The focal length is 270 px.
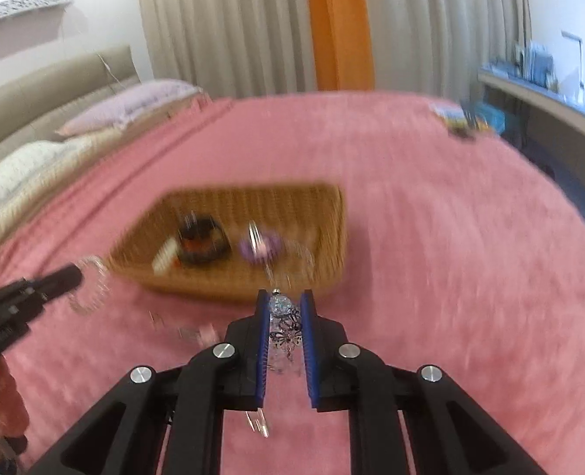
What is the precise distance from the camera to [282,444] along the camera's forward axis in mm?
167

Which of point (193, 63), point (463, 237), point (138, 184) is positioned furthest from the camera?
point (193, 63)

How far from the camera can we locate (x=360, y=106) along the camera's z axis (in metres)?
0.94

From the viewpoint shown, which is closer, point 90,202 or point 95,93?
point 90,202

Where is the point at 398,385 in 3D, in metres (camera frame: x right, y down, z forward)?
(0.030, 0.042, 0.063)

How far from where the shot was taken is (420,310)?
0.25 m

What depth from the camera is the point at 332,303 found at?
27.6 centimetres

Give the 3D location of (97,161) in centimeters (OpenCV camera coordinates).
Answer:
(-66.3, -25.9, 71.4)

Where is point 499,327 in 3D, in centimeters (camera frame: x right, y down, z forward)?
(21.9, 9.5, 21.1)

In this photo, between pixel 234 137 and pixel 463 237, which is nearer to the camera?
pixel 463 237

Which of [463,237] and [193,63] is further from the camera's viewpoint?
[193,63]

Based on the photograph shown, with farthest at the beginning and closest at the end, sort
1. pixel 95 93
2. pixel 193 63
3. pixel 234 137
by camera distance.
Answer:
pixel 193 63, pixel 95 93, pixel 234 137

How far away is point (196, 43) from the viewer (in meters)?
1.64

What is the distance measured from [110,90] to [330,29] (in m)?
1.53

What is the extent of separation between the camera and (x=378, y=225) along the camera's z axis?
36.6 centimetres

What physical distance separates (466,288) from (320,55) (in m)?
1.91

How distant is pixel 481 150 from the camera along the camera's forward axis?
0.56 m

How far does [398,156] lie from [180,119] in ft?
3.32

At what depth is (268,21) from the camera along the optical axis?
1.47 m

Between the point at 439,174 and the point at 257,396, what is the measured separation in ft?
1.72

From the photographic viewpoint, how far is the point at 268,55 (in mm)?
1636

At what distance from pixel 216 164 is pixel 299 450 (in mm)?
605

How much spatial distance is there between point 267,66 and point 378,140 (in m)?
1.53
